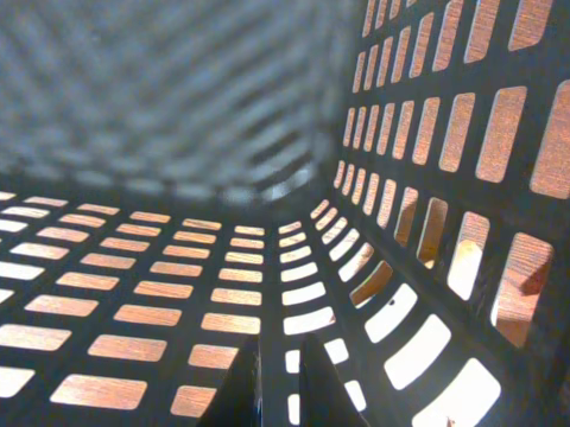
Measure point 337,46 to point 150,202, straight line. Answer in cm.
17.9
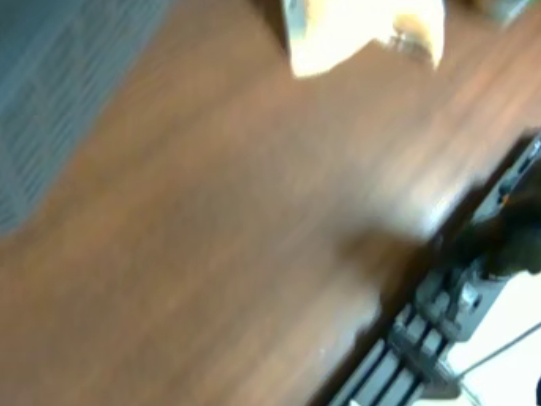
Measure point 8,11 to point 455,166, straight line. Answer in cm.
47.6
